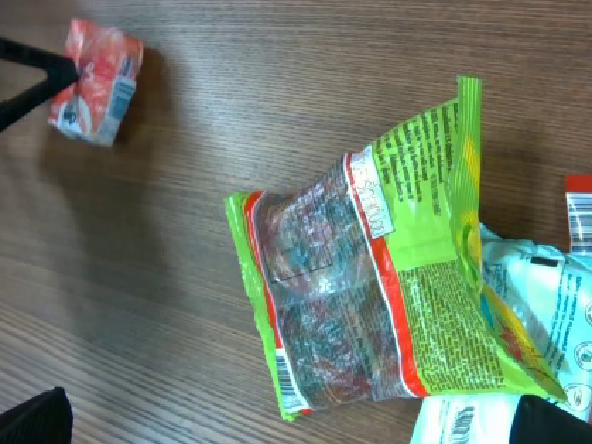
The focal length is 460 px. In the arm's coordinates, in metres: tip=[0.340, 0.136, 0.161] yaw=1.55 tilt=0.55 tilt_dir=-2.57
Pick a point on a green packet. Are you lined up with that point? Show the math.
Green packet: at (385, 324)
Where the gripper would land: (383, 326)
Offset right in the picture ≈ 0.001 m
Offset up in the picture ≈ 0.001 m
Picture right, in the arm's axes = (cos(yaw), sin(yaw)) = (cos(1.55), sin(1.55)) = (0.021, 1.000)
Picture up, in the arm's axes = (-sin(yaw), cos(yaw)) = (-1.000, 0.021)
Move = offset right × picture right + offset up × picture up = 0.001 × (0.021, 1.000) + 0.001 × (-1.000, 0.021) = (-0.001, 0.001) m
Goal = tip + move = (0.340, 0.136) + (-0.001, 0.001) = (0.339, 0.137) m
Length of the move = √((-0.001)² + 0.001²) = 0.001 m
Lined up (within 0.02 m)? 0.001 < 0.02, so yes
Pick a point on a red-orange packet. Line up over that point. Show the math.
Red-orange packet: at (89, 106)
Where the gripper would land: (383, 326)
Offset right in the picture ≈ -0.195 m
Offset up in the picture ≈ 0.132 m
Picture right, in the arm's axes = (cos(yaw), sin(yaw)) = (cos(1.55), sin(1.55)) = (0.021, 1.000)
Picture up, in the arm's axes = (-sin(yaw), cos(yaw)) = (-1.000, 0.021)
Move = offset right × picture right + offset up × picture up = -0.195 × (0.021, 1.000) + 0.132 × (-1.000, 0.021) = (-0.136, -0.192) m
Goal = tip + move = (0.340, 0.136) + (-0.136, -0.192) = (0.204, -0.056) m
Length of the move = √((-0.136)² + (-0.192)²) = 0.235 m
Lined up already (within 0.02 m)? 0.235 ≥ 0.02, so no
